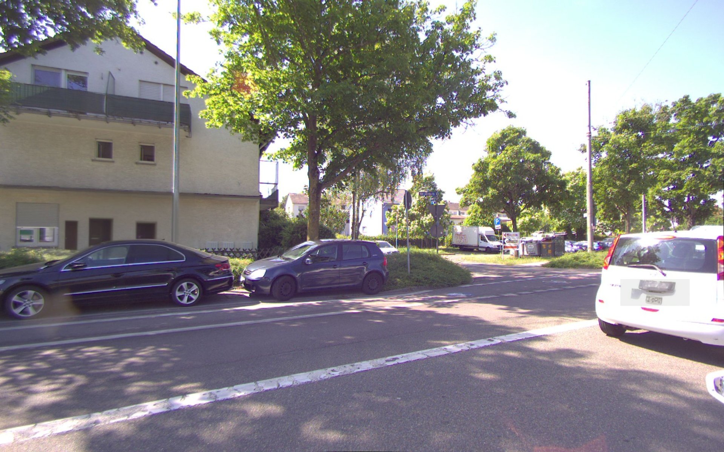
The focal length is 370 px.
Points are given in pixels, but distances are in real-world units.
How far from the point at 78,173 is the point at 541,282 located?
61.0 ft

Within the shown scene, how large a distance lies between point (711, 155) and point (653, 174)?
4198mm

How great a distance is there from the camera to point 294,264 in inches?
375

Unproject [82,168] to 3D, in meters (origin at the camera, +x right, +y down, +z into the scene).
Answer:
(-11.95, -2.46, 15.69)

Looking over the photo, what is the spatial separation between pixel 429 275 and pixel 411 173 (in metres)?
12.5

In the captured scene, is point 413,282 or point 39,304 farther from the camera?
point 413,282

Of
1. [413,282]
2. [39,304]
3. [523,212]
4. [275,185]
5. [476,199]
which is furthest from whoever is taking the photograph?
[523,212]

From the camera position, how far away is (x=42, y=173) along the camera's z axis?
1519 centimetres

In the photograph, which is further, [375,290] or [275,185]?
[275,185]

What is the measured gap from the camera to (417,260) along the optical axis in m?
13.9

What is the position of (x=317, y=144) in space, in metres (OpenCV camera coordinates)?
(-1.72, -2.95, 13.48)

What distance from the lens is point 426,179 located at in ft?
150

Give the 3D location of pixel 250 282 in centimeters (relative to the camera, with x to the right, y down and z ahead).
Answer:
(-281, 128, 917)

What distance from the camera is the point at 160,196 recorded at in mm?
16834

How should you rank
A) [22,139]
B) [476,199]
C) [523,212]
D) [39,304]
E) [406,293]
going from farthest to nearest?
[523,212] → [476,199] → [22,139] → [406,293] → [39,304]

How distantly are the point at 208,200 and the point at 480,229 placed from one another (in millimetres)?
34866

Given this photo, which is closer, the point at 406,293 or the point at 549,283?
the point at 406,293

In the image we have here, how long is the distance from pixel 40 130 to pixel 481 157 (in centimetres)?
2539

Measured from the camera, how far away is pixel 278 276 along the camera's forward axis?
363 inches

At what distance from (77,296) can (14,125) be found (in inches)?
488

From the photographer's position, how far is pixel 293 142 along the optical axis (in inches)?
549

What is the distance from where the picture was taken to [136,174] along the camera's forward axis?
648 inches

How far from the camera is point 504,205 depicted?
30332mm
